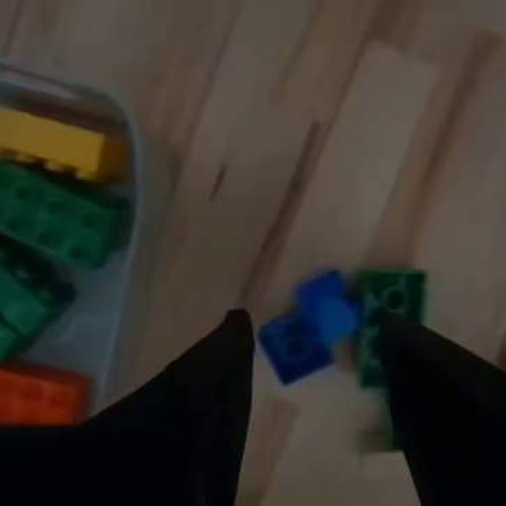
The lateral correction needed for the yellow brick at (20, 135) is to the left.
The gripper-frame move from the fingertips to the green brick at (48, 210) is 11.9 cm left, 0.4 cm up and 10.9 cm forward.
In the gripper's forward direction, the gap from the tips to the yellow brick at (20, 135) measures 13.0 cm.
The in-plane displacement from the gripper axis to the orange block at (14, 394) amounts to 15.6 cm left and 9.9 cm down.
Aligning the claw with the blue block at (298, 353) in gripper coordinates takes 0.2 cm left and 7.2 cm down.
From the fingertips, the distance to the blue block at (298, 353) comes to 13.0 cm.
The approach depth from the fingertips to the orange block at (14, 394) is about 10.9 cm.
